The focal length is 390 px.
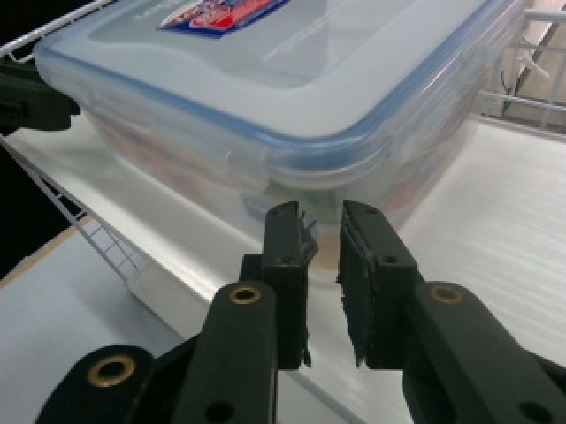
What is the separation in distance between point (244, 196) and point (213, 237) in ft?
0.14

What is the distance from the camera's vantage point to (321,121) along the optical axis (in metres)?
0.08

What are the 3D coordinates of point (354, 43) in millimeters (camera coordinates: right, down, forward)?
(21, -50, 112)

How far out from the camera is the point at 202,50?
13.3 cm

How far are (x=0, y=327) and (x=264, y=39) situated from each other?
46.2cm

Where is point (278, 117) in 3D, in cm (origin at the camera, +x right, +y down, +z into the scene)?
(-0.1, -2.1, 8.7)

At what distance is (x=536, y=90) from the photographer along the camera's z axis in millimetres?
1470

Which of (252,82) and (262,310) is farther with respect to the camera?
(252,82)

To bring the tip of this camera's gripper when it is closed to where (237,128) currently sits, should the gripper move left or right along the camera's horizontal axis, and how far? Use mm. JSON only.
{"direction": "left", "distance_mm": 21}

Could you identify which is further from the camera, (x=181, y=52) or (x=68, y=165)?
(x=68, y=165)

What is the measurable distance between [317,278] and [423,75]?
0.08 m

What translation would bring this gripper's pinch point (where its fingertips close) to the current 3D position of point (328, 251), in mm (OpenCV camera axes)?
(4, 6, 10)

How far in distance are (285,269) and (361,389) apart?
48 millimetres

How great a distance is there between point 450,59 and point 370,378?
0.278 ft

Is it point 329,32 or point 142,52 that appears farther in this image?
point 142,52

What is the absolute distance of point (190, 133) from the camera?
0.344 ft

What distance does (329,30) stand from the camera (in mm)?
127

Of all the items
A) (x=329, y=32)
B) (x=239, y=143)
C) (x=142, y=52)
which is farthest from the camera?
(x=142, y=52)

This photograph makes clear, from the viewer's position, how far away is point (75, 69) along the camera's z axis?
157 mm

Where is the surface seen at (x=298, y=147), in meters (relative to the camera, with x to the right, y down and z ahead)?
(0.003, -0.014, 0.083)

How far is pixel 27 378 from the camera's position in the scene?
0.37 metres

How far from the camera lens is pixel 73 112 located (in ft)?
0.70

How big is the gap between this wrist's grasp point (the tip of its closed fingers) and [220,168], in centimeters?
3.4

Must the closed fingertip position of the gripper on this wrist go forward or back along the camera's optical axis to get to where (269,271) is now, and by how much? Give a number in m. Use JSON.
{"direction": "back", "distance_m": 0.037}

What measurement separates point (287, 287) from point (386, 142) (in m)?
0.04

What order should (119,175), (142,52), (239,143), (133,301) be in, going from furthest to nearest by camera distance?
(133,301) > (119,175) > (142,52) > (239,143)

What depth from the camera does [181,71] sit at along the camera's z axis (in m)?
0.12
